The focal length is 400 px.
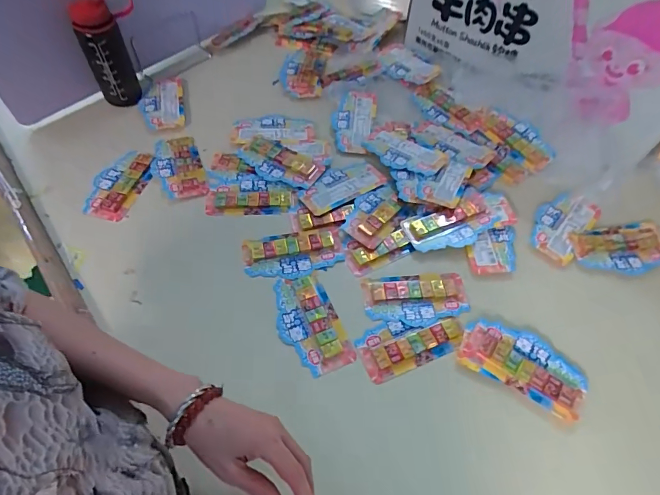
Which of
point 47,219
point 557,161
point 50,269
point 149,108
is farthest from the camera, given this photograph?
point 149,108

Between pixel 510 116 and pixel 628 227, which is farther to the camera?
pixel 510 116

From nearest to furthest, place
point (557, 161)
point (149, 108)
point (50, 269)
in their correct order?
point (50, 269) → point (557, 161) → point (149, 108)

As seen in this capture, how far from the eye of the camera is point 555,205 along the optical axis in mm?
649

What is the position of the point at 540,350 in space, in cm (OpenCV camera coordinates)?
(27.1, 13.2, 51.4)

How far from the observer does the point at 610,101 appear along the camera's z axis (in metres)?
0.62

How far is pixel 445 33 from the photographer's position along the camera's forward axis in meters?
0.76

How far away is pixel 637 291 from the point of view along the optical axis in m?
0.57

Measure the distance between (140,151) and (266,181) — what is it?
0.763 feet

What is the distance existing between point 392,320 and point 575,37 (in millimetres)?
510

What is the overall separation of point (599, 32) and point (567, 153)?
18.0 cm

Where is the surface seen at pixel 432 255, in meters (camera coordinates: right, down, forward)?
(0.152, 0.012, 0.593)

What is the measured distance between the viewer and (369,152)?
705 millimetres

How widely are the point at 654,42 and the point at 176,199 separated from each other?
0.72 metres

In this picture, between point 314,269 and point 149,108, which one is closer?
point 314,269

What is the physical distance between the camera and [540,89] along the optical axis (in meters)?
0.70

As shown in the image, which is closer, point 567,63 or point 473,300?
point 473,300

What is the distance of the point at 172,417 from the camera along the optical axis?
1.138ft

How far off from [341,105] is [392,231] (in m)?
0.30

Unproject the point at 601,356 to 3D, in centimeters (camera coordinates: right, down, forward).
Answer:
(35.2, 14.1, 51.9)

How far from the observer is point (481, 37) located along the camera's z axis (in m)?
0.71

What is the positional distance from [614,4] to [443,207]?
0.35 metres

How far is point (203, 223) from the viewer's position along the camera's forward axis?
61.2cm
